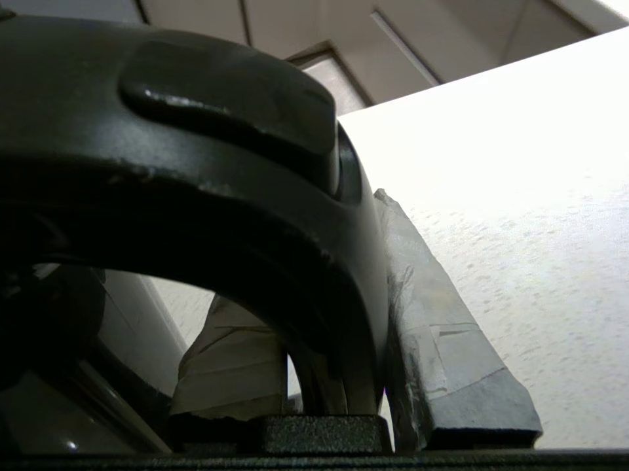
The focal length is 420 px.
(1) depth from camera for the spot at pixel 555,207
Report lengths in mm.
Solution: about 441 mm
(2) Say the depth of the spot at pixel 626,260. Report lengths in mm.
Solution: about 407 mm
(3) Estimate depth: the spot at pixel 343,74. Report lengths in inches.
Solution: about 68.5 in
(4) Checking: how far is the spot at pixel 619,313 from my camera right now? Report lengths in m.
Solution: about 0.380 m
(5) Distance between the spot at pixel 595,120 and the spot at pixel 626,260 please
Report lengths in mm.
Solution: about 184 mm
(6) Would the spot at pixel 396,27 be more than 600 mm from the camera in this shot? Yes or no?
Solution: yes
